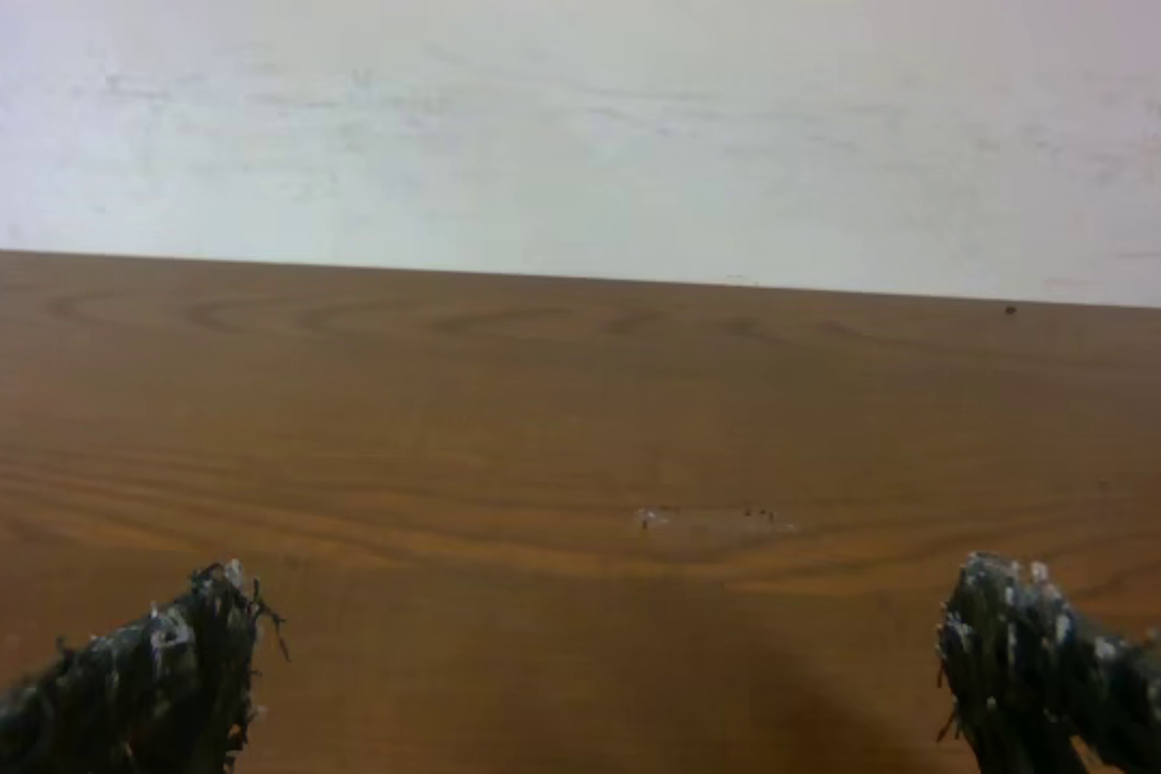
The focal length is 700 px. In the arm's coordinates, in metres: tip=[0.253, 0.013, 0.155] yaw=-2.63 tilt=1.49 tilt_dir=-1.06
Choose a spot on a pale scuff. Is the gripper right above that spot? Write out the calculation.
Pale scuff: pixel (695, 517)
Spot straight below the gripper: below the image
Error right in the image ≈ 0.060 m
Error up in the image ≈ 0.213 m
Image right, in the arm's axes = (cos(yaw), sin(yaw)) = (cos(-2.63), sin(-2.63)) = (-0.872, -0.490)
Image up, in the arm's axes = (-sin(yaw), cos(yaw)) = (0.490, -0.872)
Move = error right × image right + error up × image up = 0.060 × (-0.872, -0.490) + 0.213 × (0.490, -0.872) = (0.052, -0.215) m
Target = tip + move = (0.253, 0.013) + (0.052, -0.215) = (0.305, -0.202) m
Length of the move = √(0.052² + (-0.215)²) = 0.221 m
Lined up (within 0.02 m)? 0.221 ≥ 0.02, so no
